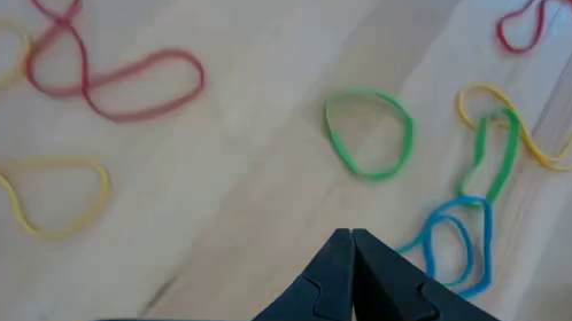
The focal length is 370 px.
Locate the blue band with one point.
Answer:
[457,241]

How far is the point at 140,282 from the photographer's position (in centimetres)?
18.7

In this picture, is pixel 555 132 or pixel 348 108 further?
pixel 555 132

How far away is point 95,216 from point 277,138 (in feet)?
0.339

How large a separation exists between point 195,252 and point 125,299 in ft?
0.131

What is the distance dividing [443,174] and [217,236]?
0.144 m

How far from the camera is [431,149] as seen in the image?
0.765ft

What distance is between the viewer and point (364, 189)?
219 mm

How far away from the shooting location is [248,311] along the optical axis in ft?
0.632

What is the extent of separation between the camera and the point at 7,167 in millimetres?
189

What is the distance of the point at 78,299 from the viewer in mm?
180

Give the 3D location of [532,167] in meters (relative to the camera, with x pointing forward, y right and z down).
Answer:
(0.244, 0.168, 0.005)

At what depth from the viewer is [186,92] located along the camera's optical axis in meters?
0.213

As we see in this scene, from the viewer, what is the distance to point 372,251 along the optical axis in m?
0.086

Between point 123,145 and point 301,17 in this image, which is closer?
point 123,145

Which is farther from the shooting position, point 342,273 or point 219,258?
point 219,258

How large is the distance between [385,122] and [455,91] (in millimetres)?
58

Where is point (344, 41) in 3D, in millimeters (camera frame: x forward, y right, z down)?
(239, 37, -75)
